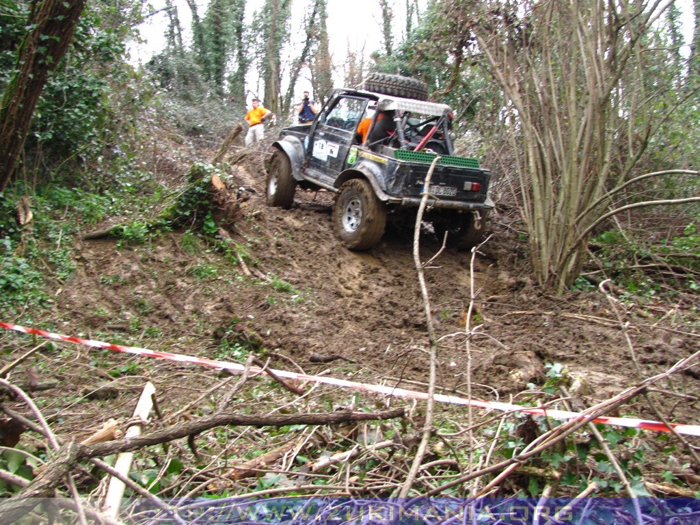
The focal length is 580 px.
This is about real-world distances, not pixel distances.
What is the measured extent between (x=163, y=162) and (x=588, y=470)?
28.1 ft

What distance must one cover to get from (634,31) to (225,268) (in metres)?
5.08

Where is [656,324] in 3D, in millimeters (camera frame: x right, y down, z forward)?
(3112, 628, 5859)

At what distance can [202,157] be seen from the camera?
1098cm

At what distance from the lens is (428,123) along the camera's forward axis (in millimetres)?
8227

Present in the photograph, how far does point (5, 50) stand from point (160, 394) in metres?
5.45

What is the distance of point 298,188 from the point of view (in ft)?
35.0

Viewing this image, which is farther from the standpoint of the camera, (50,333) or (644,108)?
(644,108)

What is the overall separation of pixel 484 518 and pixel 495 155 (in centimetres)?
801

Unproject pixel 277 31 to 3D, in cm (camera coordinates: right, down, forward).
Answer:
(-313, -1001, 2503)

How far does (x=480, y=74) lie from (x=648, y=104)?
4020mm

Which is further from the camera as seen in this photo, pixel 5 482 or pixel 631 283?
pixel 631 283

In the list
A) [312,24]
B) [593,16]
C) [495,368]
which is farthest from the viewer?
[312,24]

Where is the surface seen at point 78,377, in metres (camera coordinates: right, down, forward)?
(-2.15, 0.91, 4.57)

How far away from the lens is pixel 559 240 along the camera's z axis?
6742mm

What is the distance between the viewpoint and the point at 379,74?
823 centimetres

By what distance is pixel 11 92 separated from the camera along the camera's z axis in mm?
6008

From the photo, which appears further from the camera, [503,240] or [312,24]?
[312,24]

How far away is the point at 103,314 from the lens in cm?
562

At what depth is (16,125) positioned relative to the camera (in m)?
6.03

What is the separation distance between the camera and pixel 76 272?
20.1ft

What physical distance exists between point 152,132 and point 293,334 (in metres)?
5.98

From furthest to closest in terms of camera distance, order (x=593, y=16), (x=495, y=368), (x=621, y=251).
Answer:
1. (x=621, y=251)
2. (x=593, y=16)
3. (x=495, y=368)
